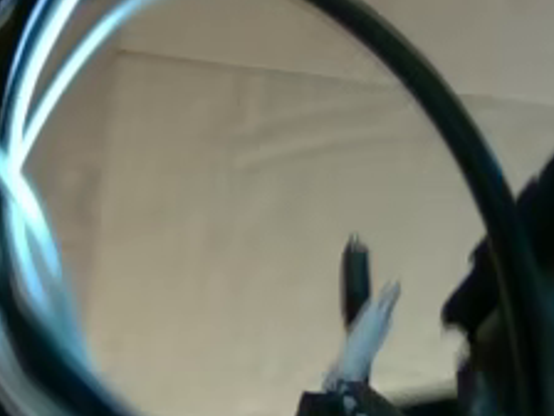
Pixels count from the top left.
> Let me know the depth of the point at [92, 90]. In m, please.
0.781
> What is the distance between the point at [75, 256] and the point at [110, 85], measured point to point? In m, please.
0.186
> How far from the point at [290, 21] is the point at [285, 335]? In m, please.
0.338
> What distance separates the point at [535, 63] from the camera? In m, please.
0.823
> what's the real distance the point at [92, 90] to the point at [429, 127]
In m, please.
0.339
> How far does the camera sit from the point at [285, 335]? In m, please.
0.910
> How far off is the point at [290, 21] from whoever took this picture? In m, please.
0.832
> From where this photo was taken, how far away is the point at [75, 256]? In m, please.
0.827
